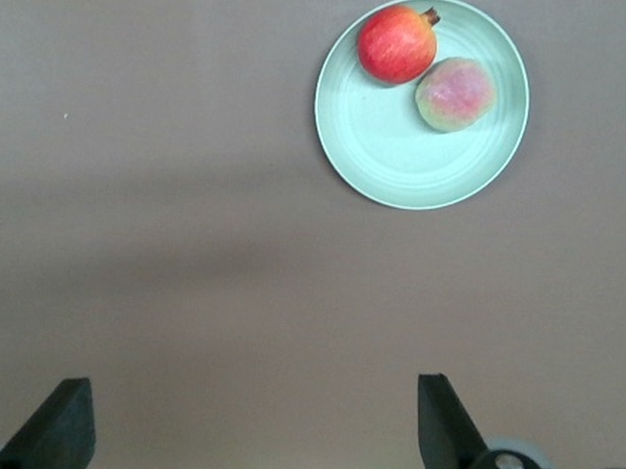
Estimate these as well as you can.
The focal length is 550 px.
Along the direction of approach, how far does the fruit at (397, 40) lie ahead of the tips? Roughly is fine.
39 centimetres
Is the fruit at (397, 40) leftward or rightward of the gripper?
Right
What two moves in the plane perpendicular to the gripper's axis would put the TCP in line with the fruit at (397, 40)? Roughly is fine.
12 centimetres to the right, 15 centimetres up
